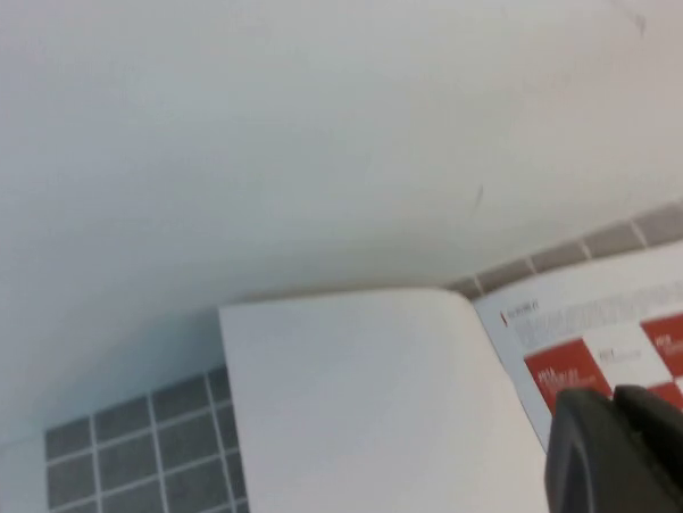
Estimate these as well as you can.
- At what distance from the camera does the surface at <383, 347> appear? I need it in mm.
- That's 541 mm.
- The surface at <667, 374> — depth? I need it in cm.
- About 51.8 cm from the camera.
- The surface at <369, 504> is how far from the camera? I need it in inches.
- About 18.4 in.
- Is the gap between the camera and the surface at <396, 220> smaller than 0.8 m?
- yep
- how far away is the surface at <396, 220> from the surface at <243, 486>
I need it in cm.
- 24.1 cm or so.
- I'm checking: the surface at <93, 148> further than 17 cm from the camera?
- yep
